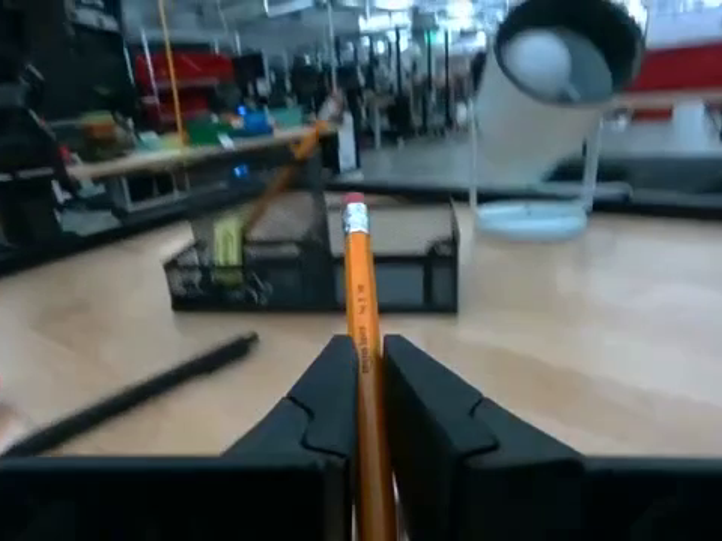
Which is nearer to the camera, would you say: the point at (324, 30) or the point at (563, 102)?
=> The point at (563, 102).
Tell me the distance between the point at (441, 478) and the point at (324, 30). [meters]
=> 4.689 meters.
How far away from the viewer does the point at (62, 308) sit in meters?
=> 0.366 meters.
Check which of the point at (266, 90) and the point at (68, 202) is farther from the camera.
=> The point at (266, 90).
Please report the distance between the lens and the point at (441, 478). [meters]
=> 0.066 meters.
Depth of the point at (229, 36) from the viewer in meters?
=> 4.357 meters.
